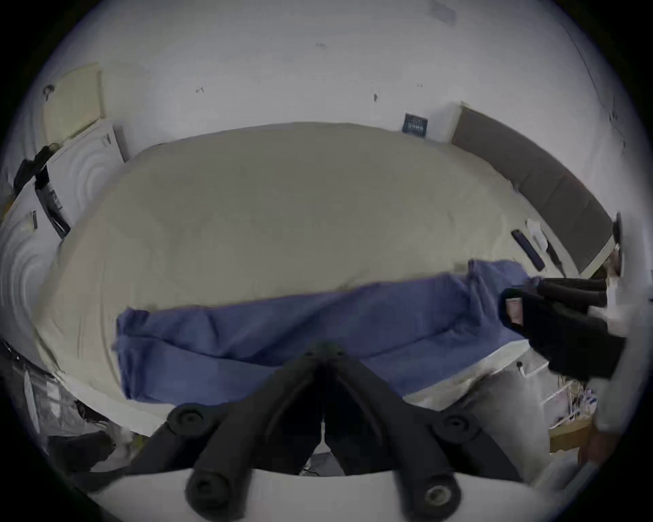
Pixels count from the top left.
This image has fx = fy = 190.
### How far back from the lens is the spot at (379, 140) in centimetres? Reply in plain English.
Measured from the camera, the spot at (379, 140) is 68.9 cm away.

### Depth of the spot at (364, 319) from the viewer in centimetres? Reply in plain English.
Along the camera's viewing axis, the spot at (364, 319) is 18.7 cm out.

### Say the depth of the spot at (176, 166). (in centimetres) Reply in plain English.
The camera depth at the spot at (176, 166) is 44.0 cm.

